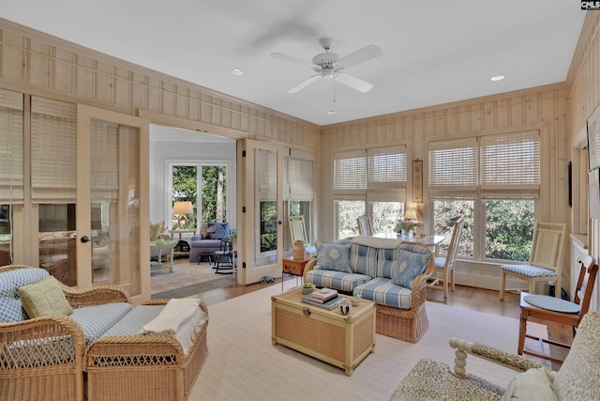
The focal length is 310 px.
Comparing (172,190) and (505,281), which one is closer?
(505,281)

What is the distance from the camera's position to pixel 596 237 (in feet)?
8.33

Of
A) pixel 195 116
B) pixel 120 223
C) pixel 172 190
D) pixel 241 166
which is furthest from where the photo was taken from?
pixel 172 190

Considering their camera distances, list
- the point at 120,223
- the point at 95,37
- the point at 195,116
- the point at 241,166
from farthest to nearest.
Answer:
the point at 241,166
the point at 195,116
the point at 120,223
the point at 95,37

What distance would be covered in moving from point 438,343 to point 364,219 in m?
2.79

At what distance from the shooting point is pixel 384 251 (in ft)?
11.5

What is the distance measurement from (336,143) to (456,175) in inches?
97.1

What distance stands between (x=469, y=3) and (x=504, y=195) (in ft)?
10.4

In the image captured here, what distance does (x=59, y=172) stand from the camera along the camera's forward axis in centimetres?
306

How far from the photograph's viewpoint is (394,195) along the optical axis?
18.7 feet

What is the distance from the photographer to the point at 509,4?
7.96ft

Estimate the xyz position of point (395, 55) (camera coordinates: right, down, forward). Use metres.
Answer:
(1.03, -1.56, 3.31)

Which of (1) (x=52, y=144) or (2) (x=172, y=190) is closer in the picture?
(1) (x=52, y=144)

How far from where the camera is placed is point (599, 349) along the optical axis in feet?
3.60

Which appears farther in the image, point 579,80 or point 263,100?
point 263,100

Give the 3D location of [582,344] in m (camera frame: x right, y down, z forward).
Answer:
(1.12, 0.57, 1.21)

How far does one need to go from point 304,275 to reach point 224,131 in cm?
252

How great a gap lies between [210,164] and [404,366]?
6752mm

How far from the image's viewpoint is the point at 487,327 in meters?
3.27

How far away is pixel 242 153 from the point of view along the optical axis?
16.6 ft

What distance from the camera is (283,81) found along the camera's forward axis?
4.04 m

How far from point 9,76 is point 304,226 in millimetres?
4406

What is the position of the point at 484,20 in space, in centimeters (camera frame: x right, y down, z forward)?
(160, -156, 265)
